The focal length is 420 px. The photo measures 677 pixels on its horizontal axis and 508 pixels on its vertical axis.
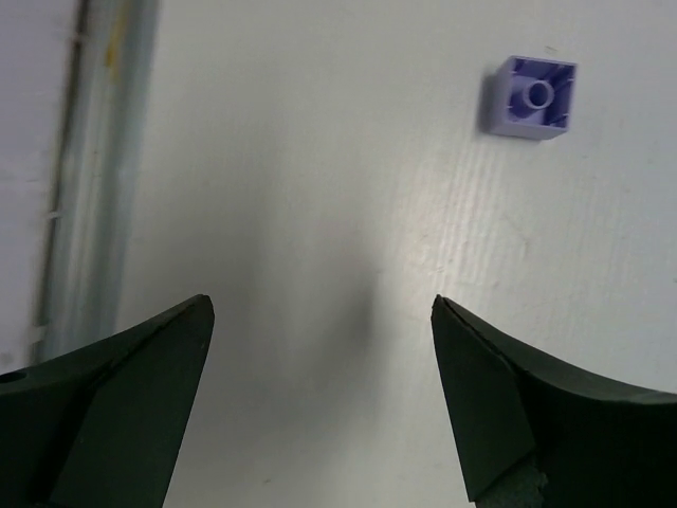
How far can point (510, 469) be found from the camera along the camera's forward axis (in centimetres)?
8.4

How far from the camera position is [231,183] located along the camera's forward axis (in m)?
0.215

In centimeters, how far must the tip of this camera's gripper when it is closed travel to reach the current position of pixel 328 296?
6.9

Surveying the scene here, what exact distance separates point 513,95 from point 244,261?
157 mm

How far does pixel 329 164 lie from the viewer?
8.45 inches

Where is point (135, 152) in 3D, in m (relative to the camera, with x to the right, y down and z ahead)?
(-0.106, -0.056, 0.215)

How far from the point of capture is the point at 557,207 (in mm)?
216

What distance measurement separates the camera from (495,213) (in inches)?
8.52

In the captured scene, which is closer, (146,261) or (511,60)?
(511,60)

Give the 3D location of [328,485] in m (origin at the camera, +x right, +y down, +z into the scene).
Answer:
(-0.006, 0.123, 0.225)

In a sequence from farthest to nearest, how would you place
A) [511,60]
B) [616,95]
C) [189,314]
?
[616,95] → [511,60] → [189,314]

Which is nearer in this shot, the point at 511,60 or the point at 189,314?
the point at 189,314

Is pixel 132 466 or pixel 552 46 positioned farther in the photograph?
pixel 552 46

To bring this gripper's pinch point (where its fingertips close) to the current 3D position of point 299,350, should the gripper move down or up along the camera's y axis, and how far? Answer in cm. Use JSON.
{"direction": "down", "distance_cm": 3.2}

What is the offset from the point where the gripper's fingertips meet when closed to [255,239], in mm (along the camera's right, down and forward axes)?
(-37, -27, 67)

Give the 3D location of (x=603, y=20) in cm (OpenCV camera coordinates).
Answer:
(13.6, -12.3, 21.0)

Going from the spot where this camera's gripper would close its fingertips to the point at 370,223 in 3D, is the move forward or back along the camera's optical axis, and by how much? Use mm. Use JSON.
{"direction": "forward", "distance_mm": 67}

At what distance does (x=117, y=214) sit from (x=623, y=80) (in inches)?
10.77

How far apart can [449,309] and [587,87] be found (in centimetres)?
16.3

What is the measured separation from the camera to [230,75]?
21.2cm

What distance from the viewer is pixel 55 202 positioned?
216 millimetres

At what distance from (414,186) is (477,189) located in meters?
0.033

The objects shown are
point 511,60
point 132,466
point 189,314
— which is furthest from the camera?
point 511,60

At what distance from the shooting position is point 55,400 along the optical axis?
6.8cm

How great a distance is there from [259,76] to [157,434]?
17.5 cm

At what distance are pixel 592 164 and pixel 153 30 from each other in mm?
238

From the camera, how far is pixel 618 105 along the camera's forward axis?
0.213 metres
